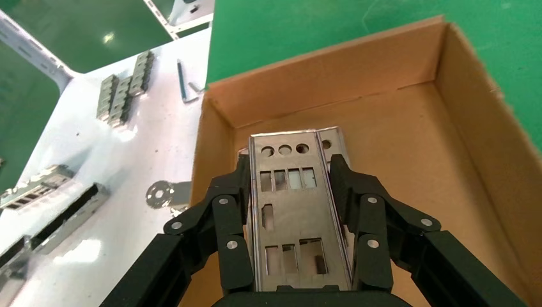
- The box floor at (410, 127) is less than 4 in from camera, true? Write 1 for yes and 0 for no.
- 0
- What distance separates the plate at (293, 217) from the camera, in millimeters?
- 148 mm
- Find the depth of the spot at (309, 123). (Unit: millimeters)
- 232 mm
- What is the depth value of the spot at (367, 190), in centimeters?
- 12.6 cm
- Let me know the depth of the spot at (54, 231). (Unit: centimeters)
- 42.1 cm
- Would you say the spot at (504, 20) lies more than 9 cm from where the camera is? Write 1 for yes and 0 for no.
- 1
